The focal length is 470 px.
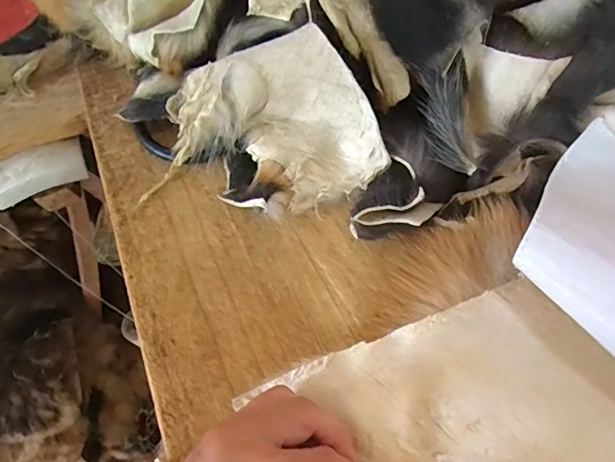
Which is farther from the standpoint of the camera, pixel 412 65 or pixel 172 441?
pixel 412 65

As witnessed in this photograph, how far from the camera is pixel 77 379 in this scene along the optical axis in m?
1.106

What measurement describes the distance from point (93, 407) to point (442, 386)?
3.650 feet

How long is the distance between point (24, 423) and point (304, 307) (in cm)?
102.1

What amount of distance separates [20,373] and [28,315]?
0.438 ft

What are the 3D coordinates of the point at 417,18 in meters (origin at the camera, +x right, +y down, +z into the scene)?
(0.076, -0.147, 0.328)

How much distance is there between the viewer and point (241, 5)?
36.0 cm

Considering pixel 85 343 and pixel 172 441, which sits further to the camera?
pixel 85 343

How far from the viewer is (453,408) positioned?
0.265 m

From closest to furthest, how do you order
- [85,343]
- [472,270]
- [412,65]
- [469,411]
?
[469,411] < [472,270] < [412,65] < [85,343]

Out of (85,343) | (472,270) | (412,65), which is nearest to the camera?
(472,270)

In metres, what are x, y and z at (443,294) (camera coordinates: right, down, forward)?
(0.085, 0.039, 0.295)

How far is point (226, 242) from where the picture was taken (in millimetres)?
343

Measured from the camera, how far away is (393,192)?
32.9 cm

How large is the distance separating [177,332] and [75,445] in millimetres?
995

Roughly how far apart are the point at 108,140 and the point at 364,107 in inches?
8.45

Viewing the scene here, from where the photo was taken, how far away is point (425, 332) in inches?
11.04

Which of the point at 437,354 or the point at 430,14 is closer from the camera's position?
the point at 437,354

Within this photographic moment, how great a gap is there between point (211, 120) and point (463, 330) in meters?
0.231

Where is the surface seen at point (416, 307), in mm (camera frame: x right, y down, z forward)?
(69, 48, 301)

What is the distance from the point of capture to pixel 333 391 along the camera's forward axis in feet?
0.883

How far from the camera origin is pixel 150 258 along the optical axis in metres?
0.336

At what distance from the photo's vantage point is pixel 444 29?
321 mm
